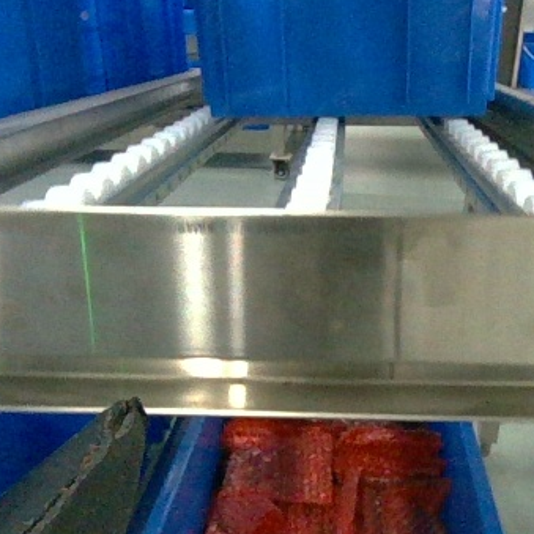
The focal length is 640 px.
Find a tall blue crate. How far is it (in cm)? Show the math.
Location: (345, 2)
Edges: (196, 3), (501, 3)
Span in the image = 501 - 196 = 305 px
Physical span ~ 32.1 cm
Depth = focal length * physical span / span in the image = 640 * 32.1 / 305 = 67.4 cm
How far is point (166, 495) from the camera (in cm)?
65.3
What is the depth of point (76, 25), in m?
0.713
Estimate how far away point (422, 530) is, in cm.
76.7
